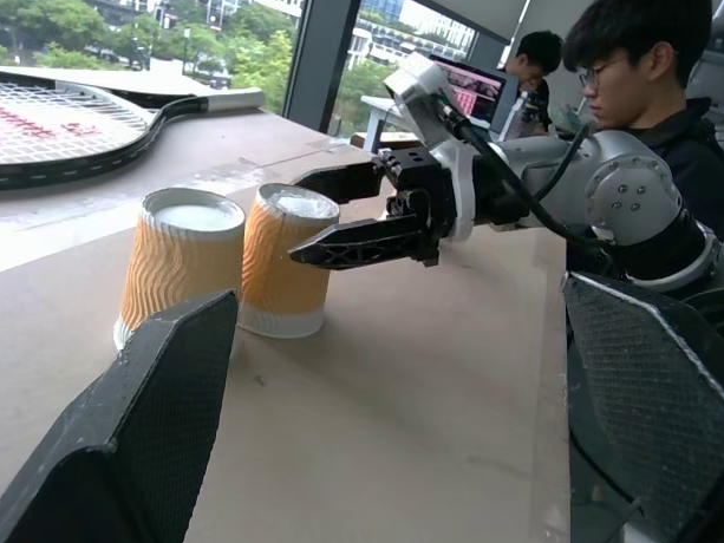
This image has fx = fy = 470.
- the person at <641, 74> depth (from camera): 85.3 centimetres
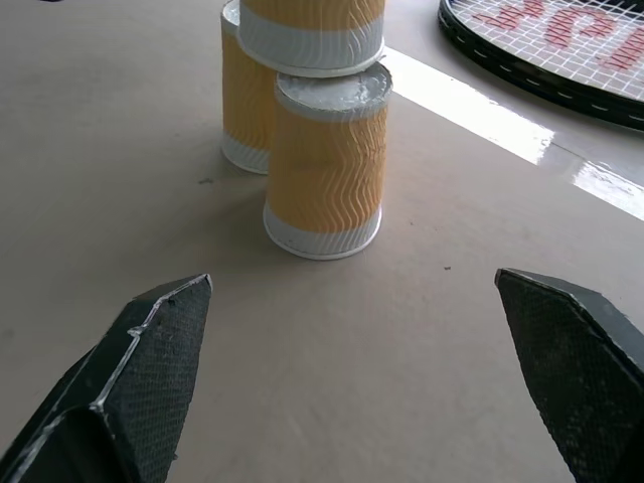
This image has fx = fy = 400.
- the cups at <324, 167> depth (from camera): 17.5 centimetres
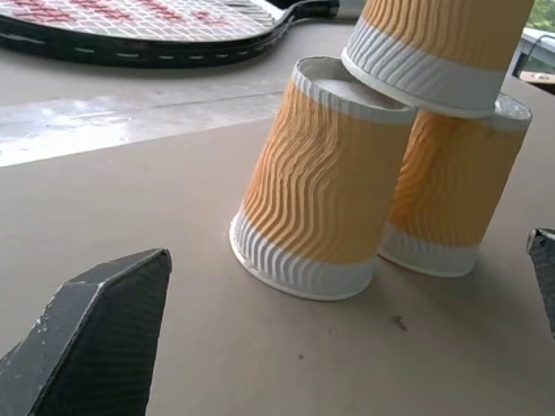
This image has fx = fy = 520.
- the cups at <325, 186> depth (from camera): 20.2 centimetres
